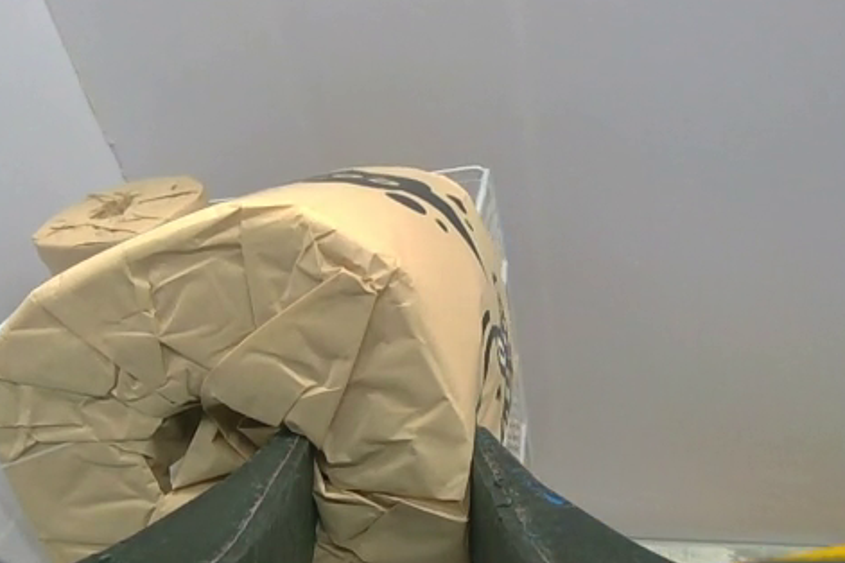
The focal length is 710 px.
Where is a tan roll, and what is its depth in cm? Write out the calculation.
Location: (106, 219)
Endpoints: (37, 250), (193, 179)
Apparent size = sqrt((193 - 37)^2 + (250 - 179)^2) = 171 px
Actual size ≈ 10.6 cm
Depth = focal length * actual size / apparent size = 710 * 10.6 / 171 = 44.0 cm
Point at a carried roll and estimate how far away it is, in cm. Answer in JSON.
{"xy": [329, 309], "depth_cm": 11.6}
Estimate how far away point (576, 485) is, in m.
0.779
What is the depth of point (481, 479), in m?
0.113
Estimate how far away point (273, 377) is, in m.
0.122
